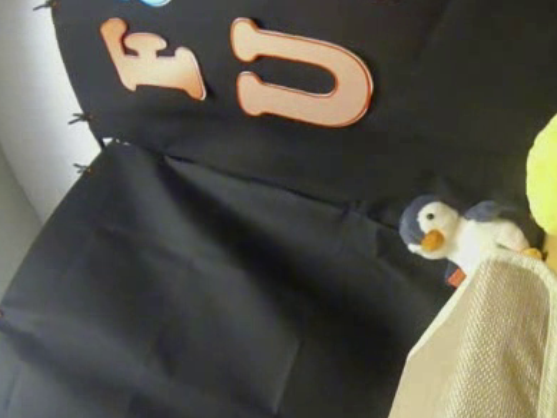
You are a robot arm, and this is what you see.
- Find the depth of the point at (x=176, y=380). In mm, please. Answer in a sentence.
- The distance between the lens and the point at (x=176, y=380) is 1109 millimeters.
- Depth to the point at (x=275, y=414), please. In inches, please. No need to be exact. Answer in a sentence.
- Measured from the camera, the point at (x=275, y=414) is 40 inches away.
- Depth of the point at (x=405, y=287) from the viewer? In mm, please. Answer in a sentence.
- The point at (x=405, y=287) is at a depth of 1115 millimeters.
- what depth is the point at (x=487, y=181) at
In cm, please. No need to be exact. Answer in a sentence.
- Measured from the camera, the point at (x=487, y=181) is 91 centimeters away.
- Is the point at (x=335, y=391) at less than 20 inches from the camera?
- No
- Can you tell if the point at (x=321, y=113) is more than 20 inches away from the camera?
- Yes
